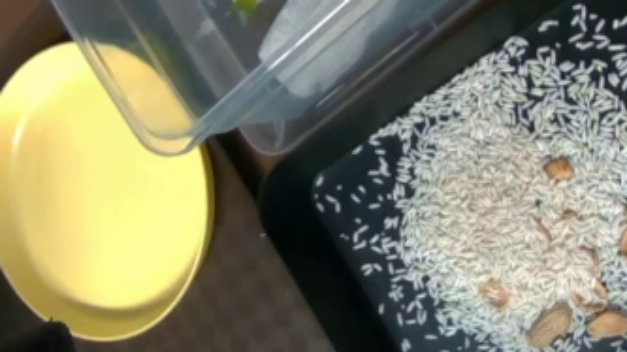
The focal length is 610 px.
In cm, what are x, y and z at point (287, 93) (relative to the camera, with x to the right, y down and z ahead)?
(-1.3, -4.3, 31.8)

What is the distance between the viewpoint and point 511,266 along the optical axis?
0.968ft

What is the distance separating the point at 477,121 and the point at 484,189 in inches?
1.33

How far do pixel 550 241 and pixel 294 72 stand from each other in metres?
0.145

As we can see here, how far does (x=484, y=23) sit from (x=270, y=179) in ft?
0.471

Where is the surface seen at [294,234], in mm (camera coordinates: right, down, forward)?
(-10, 32, 346)

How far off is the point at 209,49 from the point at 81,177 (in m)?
0.131

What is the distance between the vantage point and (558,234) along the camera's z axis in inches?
11.15

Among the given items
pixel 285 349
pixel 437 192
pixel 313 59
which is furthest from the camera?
pixel 285 349

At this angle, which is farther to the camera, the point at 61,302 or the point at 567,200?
the point at 61,302

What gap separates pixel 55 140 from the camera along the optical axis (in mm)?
422

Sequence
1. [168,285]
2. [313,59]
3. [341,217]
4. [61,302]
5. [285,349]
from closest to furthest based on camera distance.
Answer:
[313,59]
[341,217]
[285,349]
[168,285]
[61,302]

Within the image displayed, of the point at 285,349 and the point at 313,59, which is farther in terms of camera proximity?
the point at 285,349

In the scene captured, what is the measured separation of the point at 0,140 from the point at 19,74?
0.050 meters

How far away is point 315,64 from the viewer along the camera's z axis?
303 mm

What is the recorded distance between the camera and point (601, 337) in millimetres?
280

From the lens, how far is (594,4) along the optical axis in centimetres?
26.7

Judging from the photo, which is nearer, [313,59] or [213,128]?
[213,128]

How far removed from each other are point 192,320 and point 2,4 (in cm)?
25.7

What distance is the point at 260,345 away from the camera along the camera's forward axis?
1.208 feet

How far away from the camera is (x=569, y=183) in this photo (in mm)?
279

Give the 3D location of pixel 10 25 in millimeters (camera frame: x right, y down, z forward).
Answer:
(-209, -105, 439)

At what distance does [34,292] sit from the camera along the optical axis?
0.428 m
